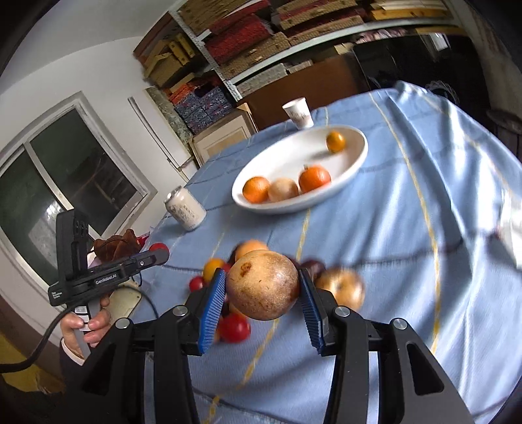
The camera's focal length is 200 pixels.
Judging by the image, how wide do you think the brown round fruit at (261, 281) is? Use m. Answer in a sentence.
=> The brown round fruit at (261, 281) is roughly 0.039 m across.
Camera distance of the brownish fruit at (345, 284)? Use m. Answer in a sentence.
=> Seen from the camera, the brownish fruit at (345, 284) lies at a depth of 0.147 m.
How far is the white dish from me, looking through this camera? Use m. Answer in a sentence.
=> In this image, the depth of the white dish is roughly 0.421 m.
